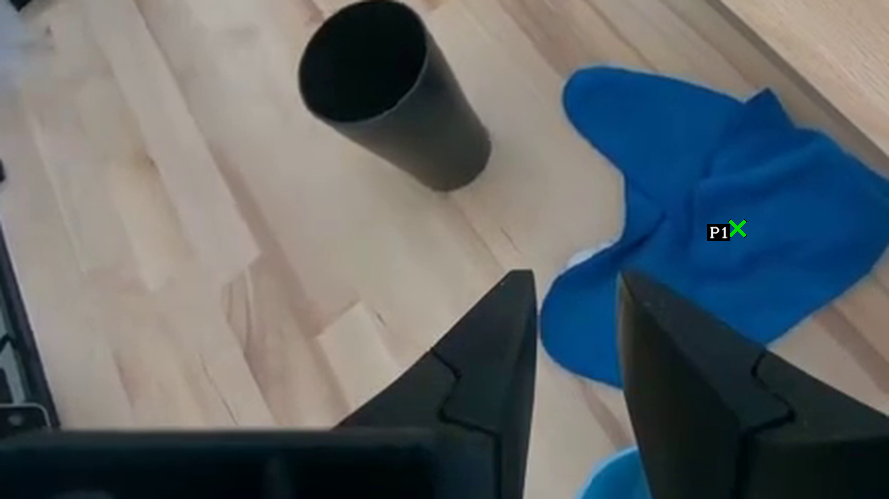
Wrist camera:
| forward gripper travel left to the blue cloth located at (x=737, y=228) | 24 cm |
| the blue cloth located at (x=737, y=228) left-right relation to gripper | right |
